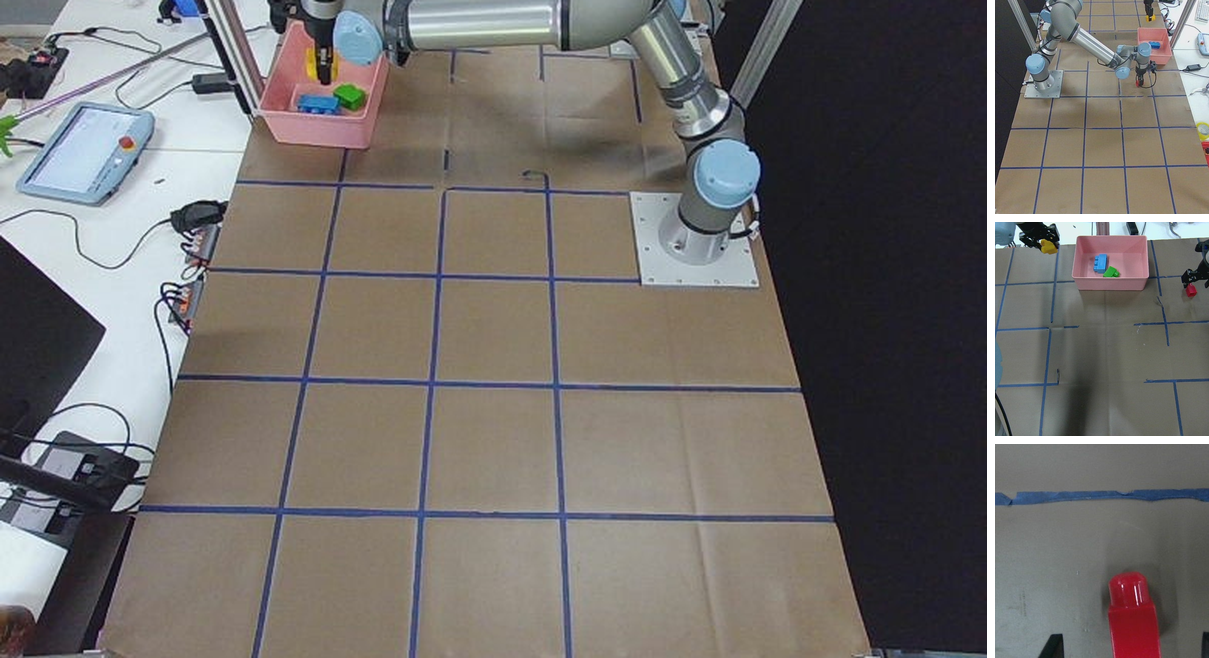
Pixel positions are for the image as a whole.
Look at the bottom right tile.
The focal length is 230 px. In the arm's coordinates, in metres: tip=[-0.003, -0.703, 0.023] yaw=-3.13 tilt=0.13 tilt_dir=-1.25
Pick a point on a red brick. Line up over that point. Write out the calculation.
Red brick: at (1133, 627)
Going straight down, the gripper lands at: (1131, 639)
Error right in the image ≈ 0.001 m
Error up in the image ≈ 0.011 m
Image right, in the arm's axes = (cos(yaw), sin(yaw)) = (cos(-3.13), sin(-3.13)) = (-1.000, -0.012)
Image up, in the arm's axes = (-sin(yaw), cos(yaw)) = (0.012, -1.000)
Move = error right × image right + error up × image up = 0.001 × (-1.000, -0.012) + 0.011 × (0.012, -1.000) = (-0.001, -0.011) m
Goal = tip + move = (-0.003, -0.703) + (-0.001, -0.011) = (-0.004, -0.714) m
Distance to move = √((-0.001)² + (-0.011)²) = 0.011 m
Lined up before moving (within 0.02 m)? 0.011 < 0.02, so yes
